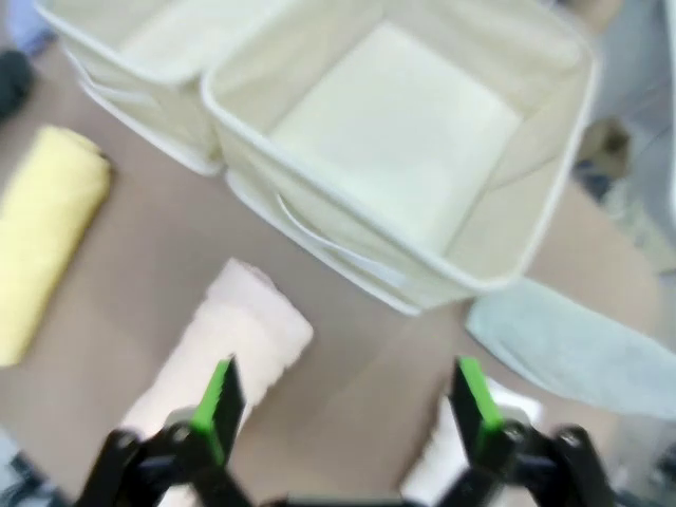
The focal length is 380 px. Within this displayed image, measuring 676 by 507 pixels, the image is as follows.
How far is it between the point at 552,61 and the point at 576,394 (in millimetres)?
319

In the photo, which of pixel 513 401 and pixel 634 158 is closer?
pixel 513 401

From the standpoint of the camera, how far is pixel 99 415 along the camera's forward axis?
28.3 cm

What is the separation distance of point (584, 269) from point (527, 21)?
27.3 centimetres

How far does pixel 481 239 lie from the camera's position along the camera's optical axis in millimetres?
281

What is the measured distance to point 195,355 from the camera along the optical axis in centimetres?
24.1

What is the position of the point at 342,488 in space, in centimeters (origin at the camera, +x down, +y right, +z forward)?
(20.4, 0.4, 30.4)

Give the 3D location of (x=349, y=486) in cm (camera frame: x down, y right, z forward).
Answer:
(20.2, 1.0, 30.5)

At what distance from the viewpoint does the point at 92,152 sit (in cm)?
27.2

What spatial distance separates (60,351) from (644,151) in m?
2.171

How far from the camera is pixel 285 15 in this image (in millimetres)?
218

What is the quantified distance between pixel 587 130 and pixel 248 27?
5.900 feet

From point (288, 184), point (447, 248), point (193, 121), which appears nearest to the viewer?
point (288, 184)

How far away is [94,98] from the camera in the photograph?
32.2 centimetres

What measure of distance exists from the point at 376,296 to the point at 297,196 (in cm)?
13.5

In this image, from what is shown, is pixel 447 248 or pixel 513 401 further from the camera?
pixel 447 248

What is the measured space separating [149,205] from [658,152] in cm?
205.4

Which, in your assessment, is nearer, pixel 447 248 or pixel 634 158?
pixel 447 248

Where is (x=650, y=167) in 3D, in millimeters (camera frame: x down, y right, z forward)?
(-463, 1518, 1377)

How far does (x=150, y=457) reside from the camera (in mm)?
84

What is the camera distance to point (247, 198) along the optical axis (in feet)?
1.057

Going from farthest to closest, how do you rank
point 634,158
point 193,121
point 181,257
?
point 634,158, point 181,257, point 193,121

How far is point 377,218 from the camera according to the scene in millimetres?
195
